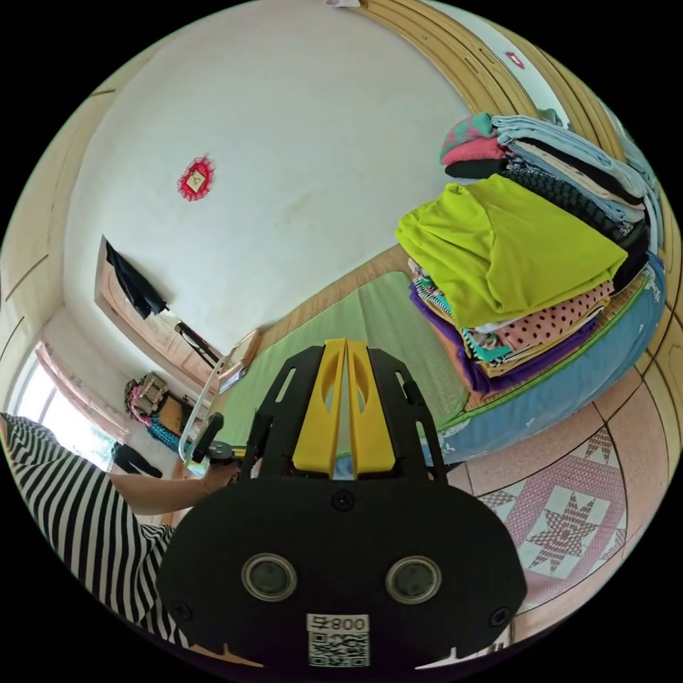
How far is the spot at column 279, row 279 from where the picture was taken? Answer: 146.8 centimeters.
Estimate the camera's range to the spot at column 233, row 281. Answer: 147.4 centimeters.
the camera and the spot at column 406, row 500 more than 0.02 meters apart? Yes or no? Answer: Yes.
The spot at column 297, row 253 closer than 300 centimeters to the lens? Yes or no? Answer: Yes.
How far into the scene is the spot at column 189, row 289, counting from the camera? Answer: 151.1 centimeters.
